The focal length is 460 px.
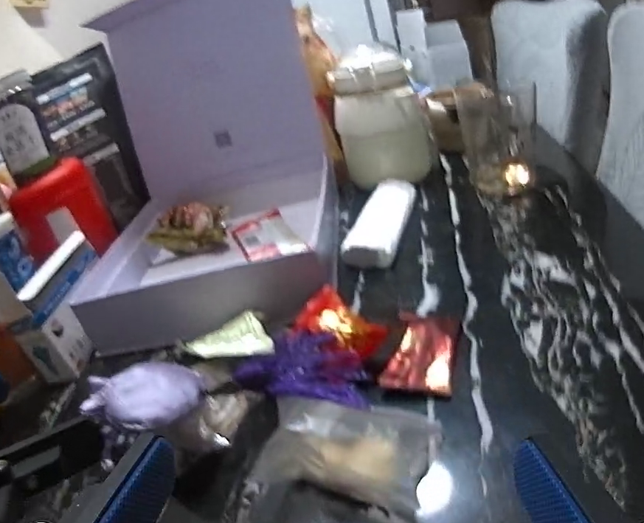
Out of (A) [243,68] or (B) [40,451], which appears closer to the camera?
(B) [40,451]

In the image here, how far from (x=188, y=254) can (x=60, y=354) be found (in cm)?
19.0

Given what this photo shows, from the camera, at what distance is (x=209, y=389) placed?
9.31 inches

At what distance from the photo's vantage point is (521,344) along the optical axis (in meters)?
0.26

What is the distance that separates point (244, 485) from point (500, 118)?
378mm

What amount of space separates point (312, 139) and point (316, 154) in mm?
18

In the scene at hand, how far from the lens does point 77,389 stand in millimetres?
337

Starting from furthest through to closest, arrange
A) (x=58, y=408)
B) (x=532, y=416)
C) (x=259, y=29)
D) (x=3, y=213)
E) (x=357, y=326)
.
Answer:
(x=259, y=29), (x=3, y=213), (x=58, y=408), (x=357, y=326), (x=532, y=416)

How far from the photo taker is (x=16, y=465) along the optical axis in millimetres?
114

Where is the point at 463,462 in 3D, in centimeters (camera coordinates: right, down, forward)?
(7.0, 10.0, 20.3)

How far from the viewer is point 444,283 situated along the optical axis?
0.34m

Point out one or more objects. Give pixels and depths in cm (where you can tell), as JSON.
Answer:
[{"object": "clear bag", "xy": [354, 454]}, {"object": "white roll", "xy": [380, 224], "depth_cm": 39.9}]

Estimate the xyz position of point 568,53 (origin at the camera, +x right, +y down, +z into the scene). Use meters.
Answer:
(0.326, -0.292, 0.505)

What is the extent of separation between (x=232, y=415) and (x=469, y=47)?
0.94 m

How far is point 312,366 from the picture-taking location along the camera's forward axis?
0.25m

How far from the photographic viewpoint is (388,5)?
100.0 centimetres

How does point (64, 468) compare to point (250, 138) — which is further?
point (250, 138)

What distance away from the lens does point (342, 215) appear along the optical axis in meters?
0.48
